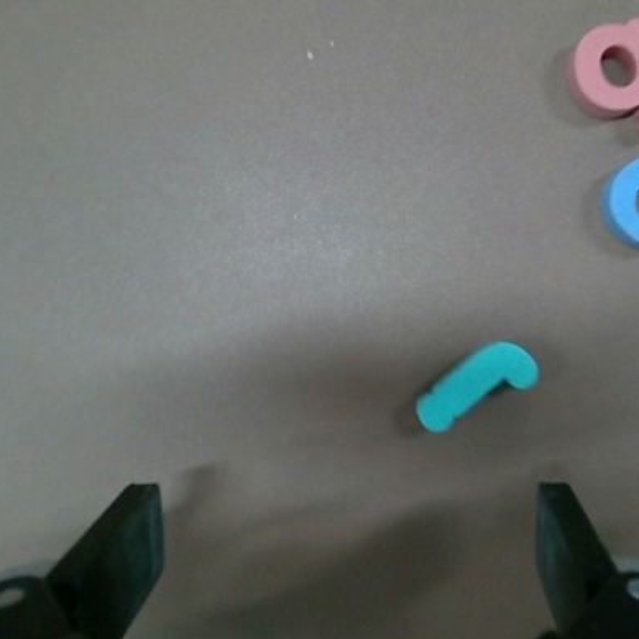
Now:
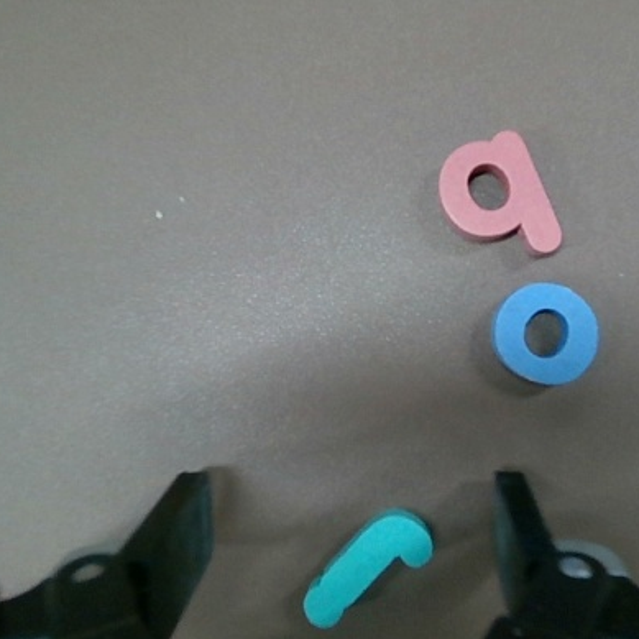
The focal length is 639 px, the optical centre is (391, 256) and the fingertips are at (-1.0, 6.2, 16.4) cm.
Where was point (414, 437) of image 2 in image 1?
[523, 283]
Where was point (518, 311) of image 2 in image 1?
[631, 180]
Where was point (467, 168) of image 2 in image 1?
[600, 47]
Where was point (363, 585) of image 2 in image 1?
[474, 398]
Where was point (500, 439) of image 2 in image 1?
[601, 292]
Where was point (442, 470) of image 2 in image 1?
[545, 315]
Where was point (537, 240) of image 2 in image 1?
out of view
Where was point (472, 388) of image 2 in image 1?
[580, 246]
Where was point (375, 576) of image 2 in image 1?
[484, 391]
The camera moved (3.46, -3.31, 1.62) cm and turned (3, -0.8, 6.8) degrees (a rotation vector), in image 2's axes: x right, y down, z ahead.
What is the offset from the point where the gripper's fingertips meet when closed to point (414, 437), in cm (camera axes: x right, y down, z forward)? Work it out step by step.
Match in image 1: (523, 283)
Lens distortion: small
With the camera's turn undone = (523, 283) rotated by (-3, 0.8, -6.8) degrees = (537, 300)
Parallax in y = 300 - 437 = -137 px
Pixels from centre = 300 - 256 = 44 px
Depth = (focal length · move down - pixels from centre · move ahead) / parallax = (639 · (-3.31) - 44 · 1.62) / (-137) = (-2115.09 - 71.28) / (-137) = -2186.37 / (-137) = 16.0 cm
Right of the camera = (x - centre x) · depth / focal length = (414 - 391) · 16.0 / 639 = 0.6 cm
Down from the camera = (y - centre y) · depth / focal length = (437 - 256) · 16.0 / 639 = 4.5 cm
From the fingertips = (right, down, depth) - fingertips = (0.6, 4.5, 16.0) - (-1.0, 6.2, 16.4) = (1.6, -1.7, -0.4) cm
Between the fingers? maybe
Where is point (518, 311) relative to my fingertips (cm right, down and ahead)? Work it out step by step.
Match in image 1: (631, 180)
Lens distortion: small
With the camera's turn undone = (631, 180) rotated by (-3, 0.8, -6.8) degrees = (631, 185)
Parallax in y = 185 - 311 = -126 px
Pixels from centre = 185 - 256 = -71 px
Depth = (focal length · move down - pixels from centre · move ahead) / parallax = (639 · (-3.31) - (-71) · 1.62) / (-126) = (-2115.09 - (-115.02)) / (-126) = -2000.07 / (-126) = 15.9 cm
Right of the camera = (x - centre x) · depth / focal length = (518 - 391) · 15.9 / 639 = 3.2 cm
Down from the camera = (y - centre y) · depth / focal length = (311 - 256) · 15.9 / 639 = 1.4 cm
From the fingertips = (right, down, depth) - fingertips = (3.2, 1.4, 15.9) - (-1.0, 6.2, 16.4) = (4.2, -4.8, -0.5) cm
Between the fingers? no
